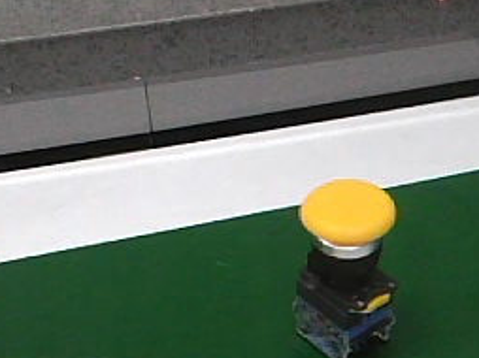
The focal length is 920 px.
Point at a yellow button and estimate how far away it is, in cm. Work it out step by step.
Pixel: (346, 213)
Endpoints: (300, 212), (395, 212)
Apparent span = 395 − 300 = 95 px
Physical span ≈ 3.7 cm
Distance from the camera = focal length × physical span ÷ apparent span = 920 × 3.7 ÷ 95 = 35.8 cm
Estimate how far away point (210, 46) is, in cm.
61.1
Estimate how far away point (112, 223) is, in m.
0.598
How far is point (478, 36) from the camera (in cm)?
65.5
